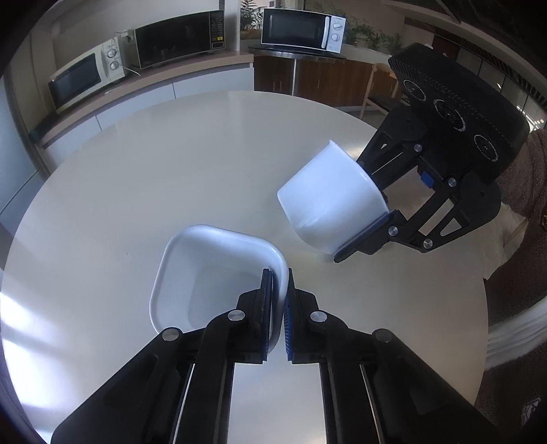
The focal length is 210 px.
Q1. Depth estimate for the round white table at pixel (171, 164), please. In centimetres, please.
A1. Approximately 23.6 cm.

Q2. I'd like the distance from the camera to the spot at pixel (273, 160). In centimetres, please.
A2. Maybe 24.0 cm.

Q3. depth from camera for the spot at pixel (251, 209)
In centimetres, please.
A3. Roughly 19.6 cm.

